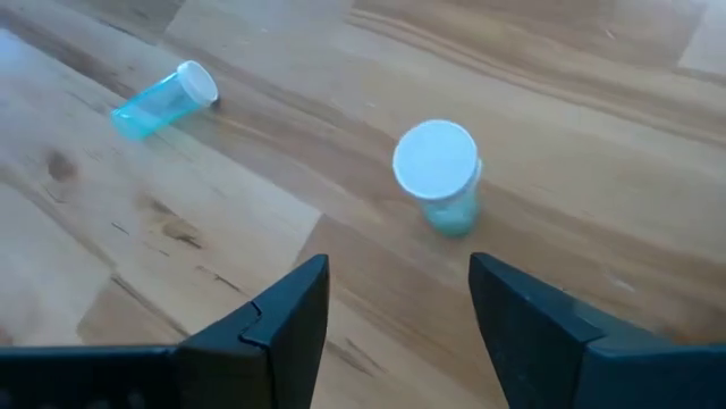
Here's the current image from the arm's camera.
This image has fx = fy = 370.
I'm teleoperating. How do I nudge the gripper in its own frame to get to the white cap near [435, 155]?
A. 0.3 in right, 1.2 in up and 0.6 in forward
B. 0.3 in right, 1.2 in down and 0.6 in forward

A

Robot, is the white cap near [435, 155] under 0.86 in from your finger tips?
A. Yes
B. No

B

